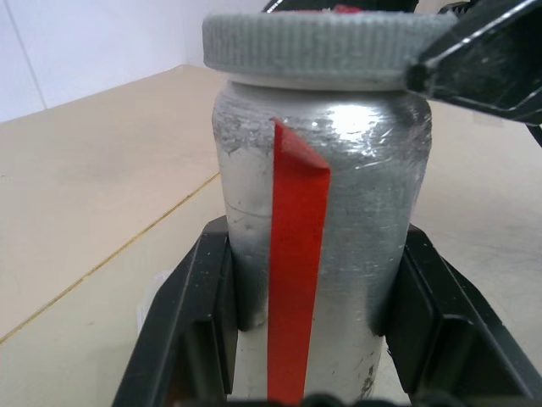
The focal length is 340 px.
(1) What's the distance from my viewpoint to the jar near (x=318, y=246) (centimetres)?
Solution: 6 cm.
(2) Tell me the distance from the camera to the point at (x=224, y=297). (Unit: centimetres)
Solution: 7 cm.
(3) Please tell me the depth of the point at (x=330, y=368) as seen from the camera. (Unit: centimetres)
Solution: 8 cm.
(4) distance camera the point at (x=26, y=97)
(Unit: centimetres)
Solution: 53 cm.
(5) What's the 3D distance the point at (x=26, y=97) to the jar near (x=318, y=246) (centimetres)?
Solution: 64 cm.
